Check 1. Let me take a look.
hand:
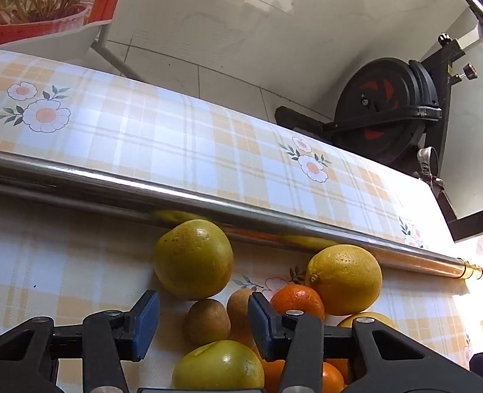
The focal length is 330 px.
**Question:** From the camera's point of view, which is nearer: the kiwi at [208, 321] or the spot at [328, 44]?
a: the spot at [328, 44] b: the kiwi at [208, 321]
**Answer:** b

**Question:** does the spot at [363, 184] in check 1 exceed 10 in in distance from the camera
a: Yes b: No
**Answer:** a

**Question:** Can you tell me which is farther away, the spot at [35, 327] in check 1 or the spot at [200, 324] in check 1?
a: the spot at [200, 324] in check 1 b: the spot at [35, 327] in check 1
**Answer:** a

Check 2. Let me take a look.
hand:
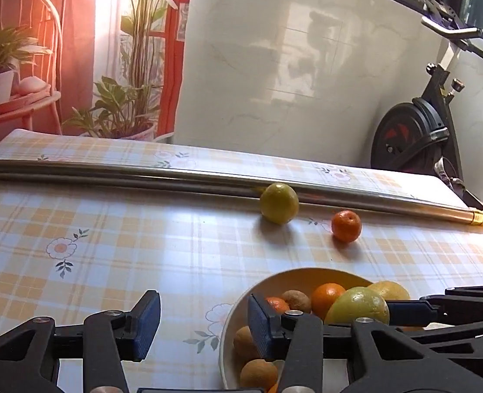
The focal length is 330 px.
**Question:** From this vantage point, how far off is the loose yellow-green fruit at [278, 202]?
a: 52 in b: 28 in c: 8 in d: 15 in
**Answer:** d

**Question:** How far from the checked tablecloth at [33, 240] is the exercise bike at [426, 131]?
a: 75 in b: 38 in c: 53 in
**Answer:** c

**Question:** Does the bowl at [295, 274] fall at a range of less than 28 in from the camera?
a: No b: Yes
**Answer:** b

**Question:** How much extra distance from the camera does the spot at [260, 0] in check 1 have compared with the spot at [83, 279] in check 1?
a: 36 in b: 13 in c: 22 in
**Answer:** a

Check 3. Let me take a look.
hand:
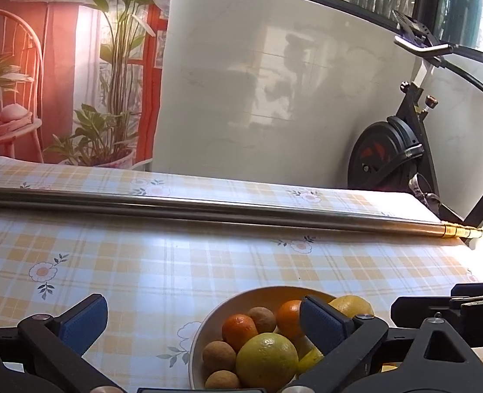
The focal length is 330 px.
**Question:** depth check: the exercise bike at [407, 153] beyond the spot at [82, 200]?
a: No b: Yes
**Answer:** b

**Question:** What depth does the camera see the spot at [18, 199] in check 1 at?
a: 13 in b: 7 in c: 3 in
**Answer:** b

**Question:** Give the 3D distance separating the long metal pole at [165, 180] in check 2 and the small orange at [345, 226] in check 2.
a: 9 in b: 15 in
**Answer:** a

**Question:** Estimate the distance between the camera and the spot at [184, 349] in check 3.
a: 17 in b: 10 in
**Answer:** b

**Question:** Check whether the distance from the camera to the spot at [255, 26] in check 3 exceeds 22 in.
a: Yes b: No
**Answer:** a

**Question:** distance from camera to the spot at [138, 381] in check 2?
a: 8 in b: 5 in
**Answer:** a

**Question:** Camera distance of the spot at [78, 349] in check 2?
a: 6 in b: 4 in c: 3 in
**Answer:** c

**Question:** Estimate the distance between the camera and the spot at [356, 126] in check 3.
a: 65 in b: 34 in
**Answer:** a

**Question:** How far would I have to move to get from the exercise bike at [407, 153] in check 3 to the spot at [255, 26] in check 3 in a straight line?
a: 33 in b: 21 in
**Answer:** a

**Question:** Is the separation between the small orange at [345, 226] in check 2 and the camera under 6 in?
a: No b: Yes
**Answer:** a

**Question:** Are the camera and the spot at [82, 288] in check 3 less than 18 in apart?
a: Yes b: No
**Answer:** a

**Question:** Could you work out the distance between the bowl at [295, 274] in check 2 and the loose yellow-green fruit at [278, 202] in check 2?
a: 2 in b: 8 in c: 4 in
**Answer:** c

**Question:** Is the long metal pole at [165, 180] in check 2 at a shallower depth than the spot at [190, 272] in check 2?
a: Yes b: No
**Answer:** b

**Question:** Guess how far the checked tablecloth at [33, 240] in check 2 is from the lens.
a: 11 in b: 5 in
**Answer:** a

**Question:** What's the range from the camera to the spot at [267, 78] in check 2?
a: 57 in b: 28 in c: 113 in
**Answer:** a

